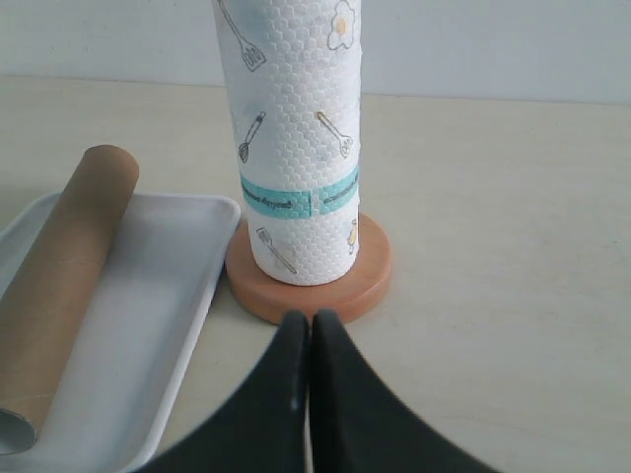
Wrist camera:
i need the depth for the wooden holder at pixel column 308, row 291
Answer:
33.5 cm
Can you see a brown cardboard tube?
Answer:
yes
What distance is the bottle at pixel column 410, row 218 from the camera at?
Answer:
I don't see a bottle.
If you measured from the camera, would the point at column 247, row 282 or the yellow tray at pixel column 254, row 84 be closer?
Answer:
No yellow tray in view, so I can't say.
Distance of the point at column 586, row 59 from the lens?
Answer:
58.7 cm
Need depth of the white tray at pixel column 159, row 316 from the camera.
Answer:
34.5 cm
